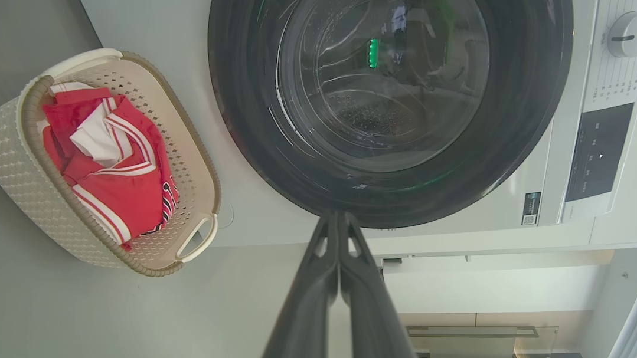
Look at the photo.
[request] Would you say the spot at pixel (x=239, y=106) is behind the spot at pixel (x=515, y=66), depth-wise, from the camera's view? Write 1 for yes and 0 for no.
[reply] 1
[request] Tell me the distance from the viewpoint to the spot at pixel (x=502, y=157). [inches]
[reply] Around 16.2 inches
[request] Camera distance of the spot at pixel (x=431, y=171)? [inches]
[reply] Around 18.5 inches
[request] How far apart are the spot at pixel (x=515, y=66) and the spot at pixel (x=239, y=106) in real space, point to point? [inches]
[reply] Around 15.2 inches
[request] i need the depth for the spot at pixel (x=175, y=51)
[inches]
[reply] Around 18.0 inches
